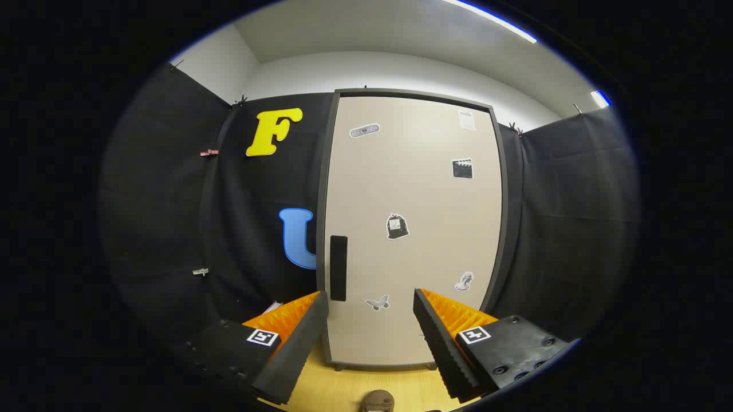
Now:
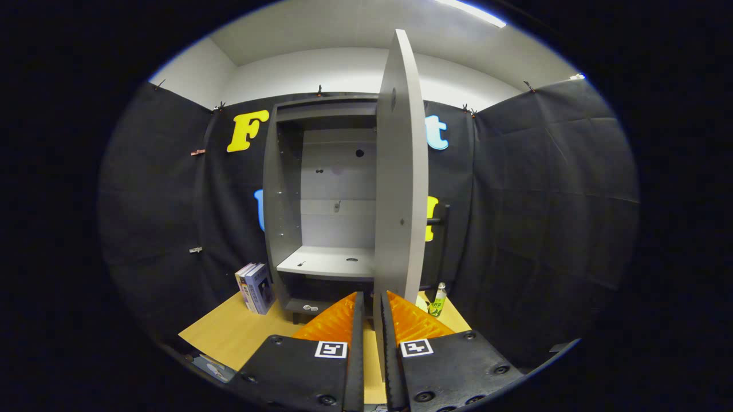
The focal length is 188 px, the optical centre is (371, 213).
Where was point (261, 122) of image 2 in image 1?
[292, 122]
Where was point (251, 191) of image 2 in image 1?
[276, 209]
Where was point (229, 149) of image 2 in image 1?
[249, 152]
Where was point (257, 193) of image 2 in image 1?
[285, 212]
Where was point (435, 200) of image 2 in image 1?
hidden
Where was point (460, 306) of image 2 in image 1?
hidden
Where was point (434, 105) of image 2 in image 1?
hidden
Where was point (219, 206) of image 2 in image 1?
[233, 218]
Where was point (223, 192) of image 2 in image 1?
[240, 202]
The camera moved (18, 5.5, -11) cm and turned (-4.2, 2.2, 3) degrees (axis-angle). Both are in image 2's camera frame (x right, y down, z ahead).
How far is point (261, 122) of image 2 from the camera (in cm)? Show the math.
In image 1: (292, 122)
Lens distortion: too large to triangulate
Estimated depth ≈ 80.1 cm
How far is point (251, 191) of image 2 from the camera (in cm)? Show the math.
In image 1: (276, 209)
Lens distortion: too large to triangulate
Estimated depth ≈ 85.7 cm
